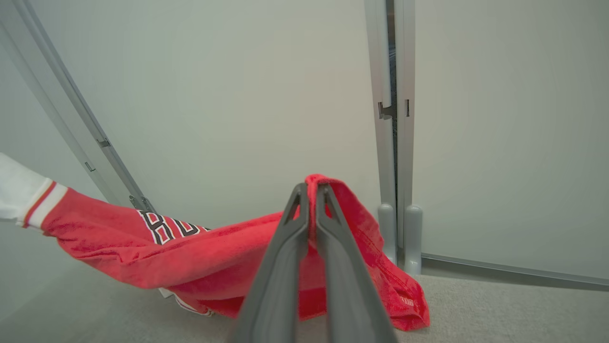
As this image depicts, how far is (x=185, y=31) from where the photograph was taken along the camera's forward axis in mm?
558

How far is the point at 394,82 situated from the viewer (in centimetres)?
46.3

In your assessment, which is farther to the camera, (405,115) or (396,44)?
(405,115)

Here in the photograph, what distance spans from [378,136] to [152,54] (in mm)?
625

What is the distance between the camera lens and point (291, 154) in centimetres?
62.8

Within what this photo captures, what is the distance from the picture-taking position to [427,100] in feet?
1.496

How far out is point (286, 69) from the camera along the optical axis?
20.60 inches

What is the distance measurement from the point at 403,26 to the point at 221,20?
38.4cm

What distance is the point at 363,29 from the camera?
1.433ft

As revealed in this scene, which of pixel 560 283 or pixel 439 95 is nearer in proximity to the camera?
pixel 439 95

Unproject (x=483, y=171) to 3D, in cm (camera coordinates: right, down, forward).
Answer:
(37.0, 0.3, 48.2)

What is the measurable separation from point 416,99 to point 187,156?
0.687m

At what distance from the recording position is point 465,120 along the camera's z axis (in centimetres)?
45.0

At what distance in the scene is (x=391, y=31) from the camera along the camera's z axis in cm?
42.6

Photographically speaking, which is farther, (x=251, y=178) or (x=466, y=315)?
(x=251, y=178)

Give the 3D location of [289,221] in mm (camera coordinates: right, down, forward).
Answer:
(-5, 18, 82)

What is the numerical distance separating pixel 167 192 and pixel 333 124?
73.6cm

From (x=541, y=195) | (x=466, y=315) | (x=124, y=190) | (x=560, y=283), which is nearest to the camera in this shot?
(x=466, y=315)

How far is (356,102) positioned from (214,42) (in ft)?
1.186

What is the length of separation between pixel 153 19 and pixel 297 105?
424 millimetres

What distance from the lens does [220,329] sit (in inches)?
10.78

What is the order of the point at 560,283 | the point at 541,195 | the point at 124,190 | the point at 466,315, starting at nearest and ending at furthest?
the point at 466,315, the point at 541,195, the point at 560,283, the point at 124,190

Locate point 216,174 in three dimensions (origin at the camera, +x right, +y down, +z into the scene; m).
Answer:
(-0.288, 0.014, 0.766)
